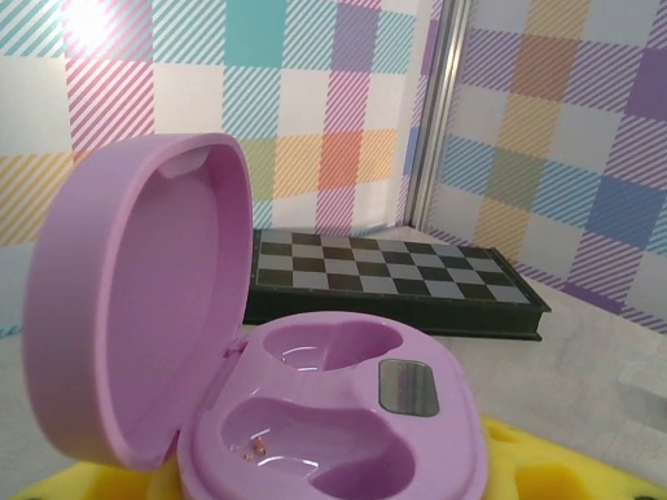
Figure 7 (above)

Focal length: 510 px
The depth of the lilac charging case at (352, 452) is 67 mm.
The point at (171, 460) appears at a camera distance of 68 mm.
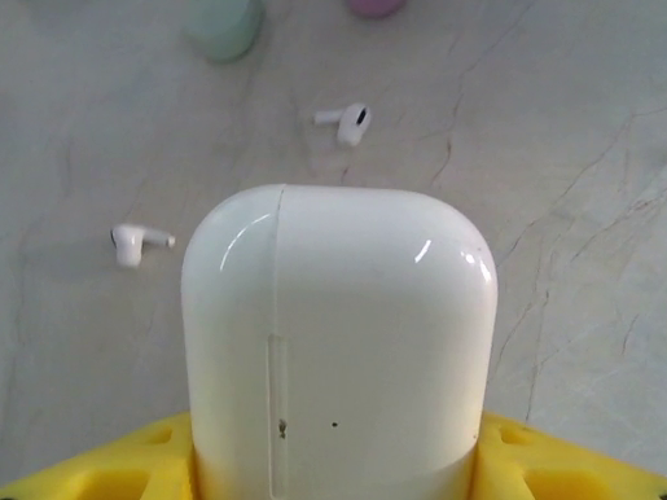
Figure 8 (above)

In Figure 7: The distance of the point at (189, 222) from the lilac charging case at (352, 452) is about 45 mm.
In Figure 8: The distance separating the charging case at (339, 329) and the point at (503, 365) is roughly 172 mm.
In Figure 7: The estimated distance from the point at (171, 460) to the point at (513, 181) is 854 mm.
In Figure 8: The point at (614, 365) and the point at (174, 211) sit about 224 mm from each other.
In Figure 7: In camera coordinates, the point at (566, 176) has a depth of 784 mm.
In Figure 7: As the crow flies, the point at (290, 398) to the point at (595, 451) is 462 mm.
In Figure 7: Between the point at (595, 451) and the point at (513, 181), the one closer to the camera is the point at (595, 451).
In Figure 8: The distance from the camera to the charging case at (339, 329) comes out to 63 mm.
